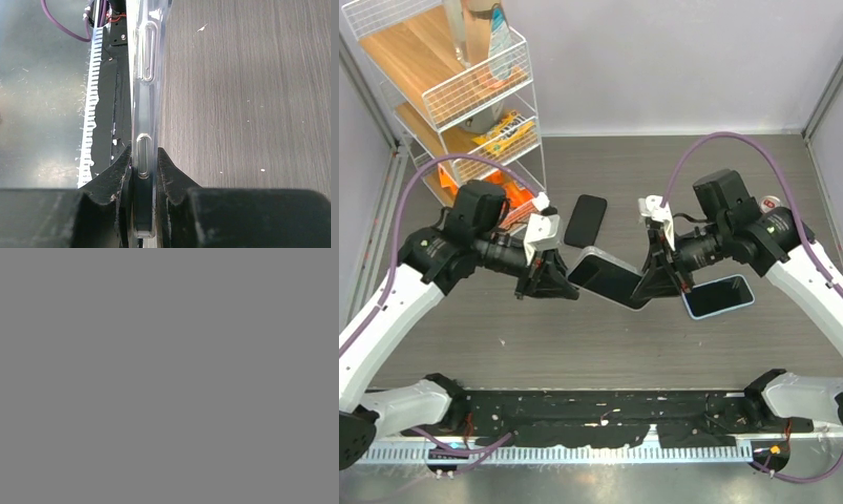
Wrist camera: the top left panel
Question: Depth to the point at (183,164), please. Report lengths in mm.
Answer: Depth: 405 mm.

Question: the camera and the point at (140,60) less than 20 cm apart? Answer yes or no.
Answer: Yes.

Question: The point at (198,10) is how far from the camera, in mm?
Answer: Roughly 466 mm.

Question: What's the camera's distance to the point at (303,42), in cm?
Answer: Close to 40.1 cm.

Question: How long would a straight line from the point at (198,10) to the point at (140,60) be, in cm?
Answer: Just about 43.8 cm.

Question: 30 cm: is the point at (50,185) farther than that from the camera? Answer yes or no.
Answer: Yes.

